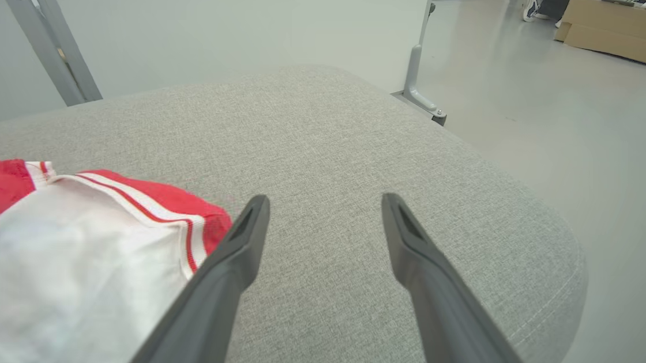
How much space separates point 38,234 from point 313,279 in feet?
0.484

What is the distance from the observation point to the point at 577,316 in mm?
192

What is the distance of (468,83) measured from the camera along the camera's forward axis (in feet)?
4.791

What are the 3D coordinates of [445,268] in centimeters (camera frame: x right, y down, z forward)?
(3.1, 2.2, 7.3)

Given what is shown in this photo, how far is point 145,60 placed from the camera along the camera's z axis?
63.0cm

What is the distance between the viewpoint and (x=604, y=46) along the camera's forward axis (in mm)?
1798

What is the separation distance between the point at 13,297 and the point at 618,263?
3.457 ft

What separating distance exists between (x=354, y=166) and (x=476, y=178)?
4.47 inches

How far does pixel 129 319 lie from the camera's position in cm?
12.4

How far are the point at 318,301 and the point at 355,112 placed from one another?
239 millimetres

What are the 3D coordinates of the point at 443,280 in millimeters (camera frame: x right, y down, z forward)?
(30, 25, 70)

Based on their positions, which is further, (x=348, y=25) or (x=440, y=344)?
(x=348, y=25)

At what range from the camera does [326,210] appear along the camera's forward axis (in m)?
0.224

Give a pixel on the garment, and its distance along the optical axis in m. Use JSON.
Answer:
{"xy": [62, 245], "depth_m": 0.129}

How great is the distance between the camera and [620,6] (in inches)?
64.96

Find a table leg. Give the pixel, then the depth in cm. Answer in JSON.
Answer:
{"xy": [410, 82], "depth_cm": 105.5}

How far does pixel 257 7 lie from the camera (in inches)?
26.62

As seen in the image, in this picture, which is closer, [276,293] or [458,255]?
[276,293]
